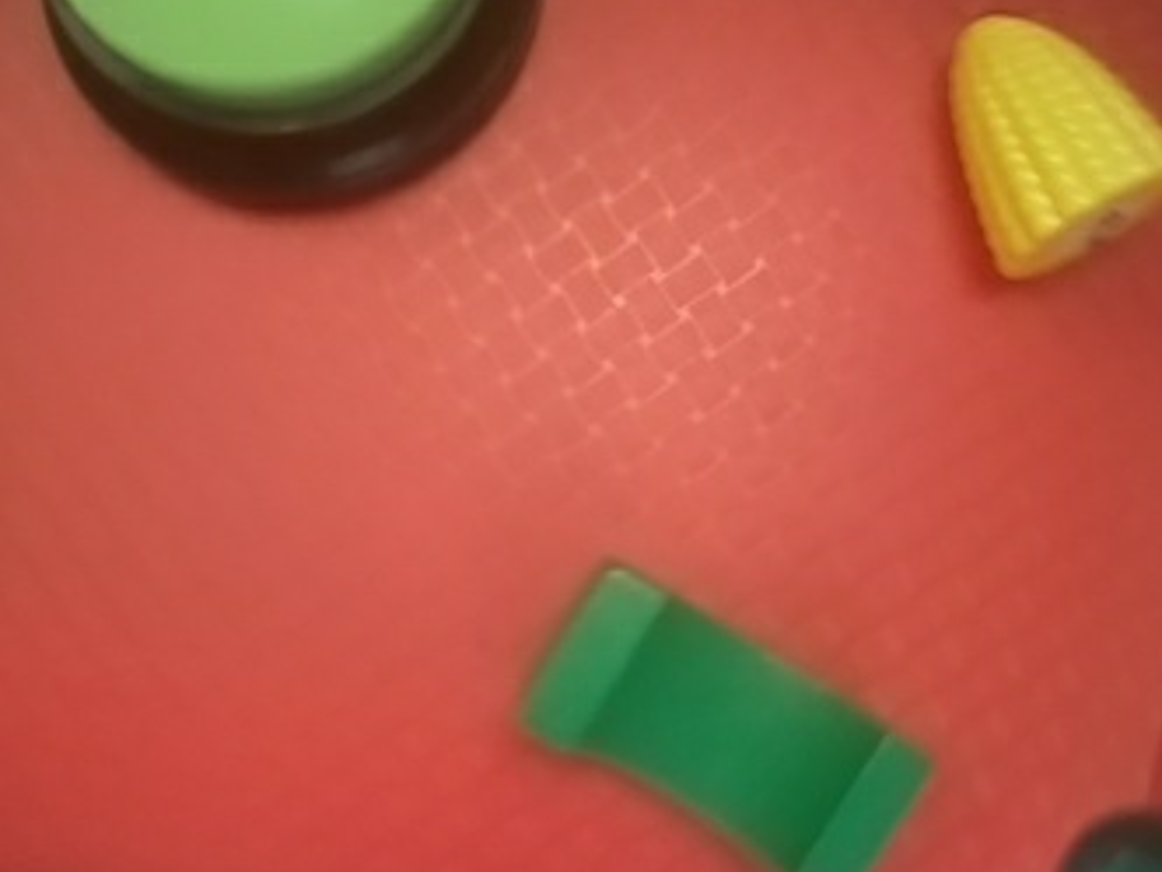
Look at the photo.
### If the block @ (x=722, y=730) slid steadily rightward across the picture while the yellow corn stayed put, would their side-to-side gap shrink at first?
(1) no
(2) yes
(2)

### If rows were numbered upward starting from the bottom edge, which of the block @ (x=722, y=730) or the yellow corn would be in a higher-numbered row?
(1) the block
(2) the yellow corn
(2)

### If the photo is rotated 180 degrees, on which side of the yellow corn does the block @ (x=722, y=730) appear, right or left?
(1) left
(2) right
(2)

